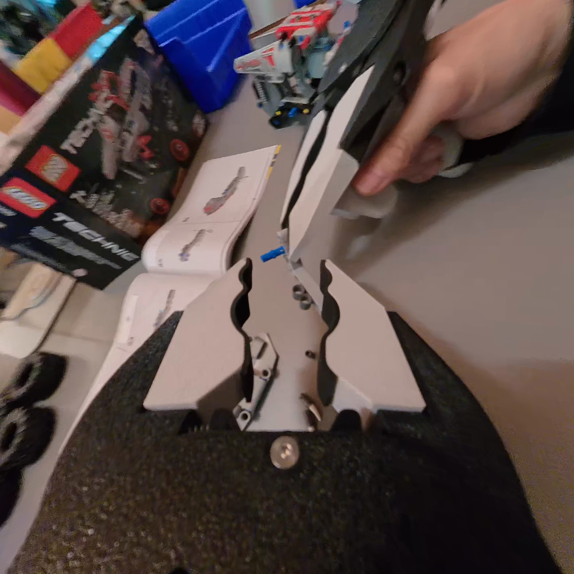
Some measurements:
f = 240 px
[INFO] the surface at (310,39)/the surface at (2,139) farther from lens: The surface at (2,139)
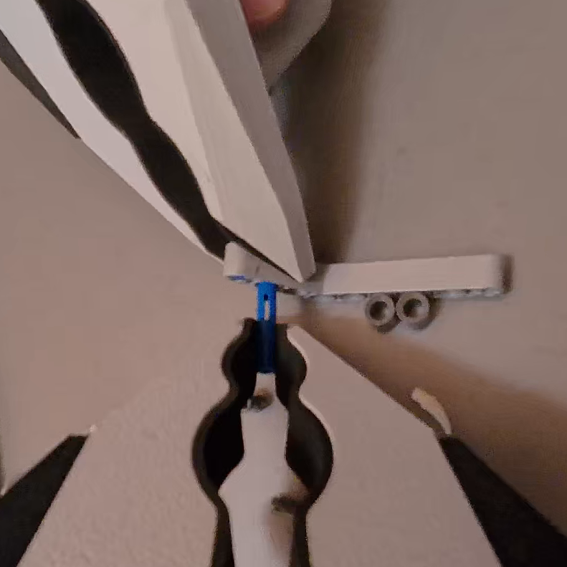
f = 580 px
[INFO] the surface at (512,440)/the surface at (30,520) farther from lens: The surface at (512,440)
